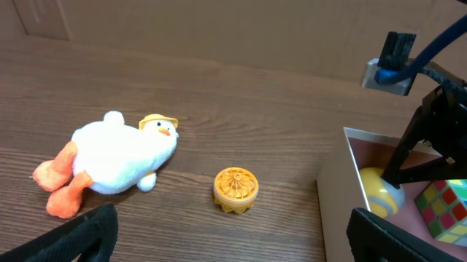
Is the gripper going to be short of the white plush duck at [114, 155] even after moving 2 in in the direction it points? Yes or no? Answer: Yes
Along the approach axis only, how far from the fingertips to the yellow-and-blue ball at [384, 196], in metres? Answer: 0.122 m more.
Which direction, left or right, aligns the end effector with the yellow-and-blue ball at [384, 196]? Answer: For the yellow-and-blue ball at [384, 196], it's right.
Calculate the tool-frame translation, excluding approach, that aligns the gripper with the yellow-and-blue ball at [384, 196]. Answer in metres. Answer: Go 0.160 m to the right and 0.099 m down.
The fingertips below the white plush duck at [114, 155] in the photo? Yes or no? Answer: Yes.
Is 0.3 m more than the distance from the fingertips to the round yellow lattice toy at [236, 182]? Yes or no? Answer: Yes
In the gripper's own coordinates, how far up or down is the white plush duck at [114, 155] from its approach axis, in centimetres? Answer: The gripper's vertical error to the white plush duck at [114, 155], expressed in its own frame, is 5.3 cm down.
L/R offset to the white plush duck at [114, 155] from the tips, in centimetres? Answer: Roughly 11.9 cm to the left.
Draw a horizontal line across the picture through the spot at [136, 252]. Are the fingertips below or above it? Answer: In the picture, the fingertips are above the spot at [136, 252].
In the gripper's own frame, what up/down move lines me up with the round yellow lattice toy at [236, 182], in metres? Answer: It's 0.101 m down in the gripper's frame.
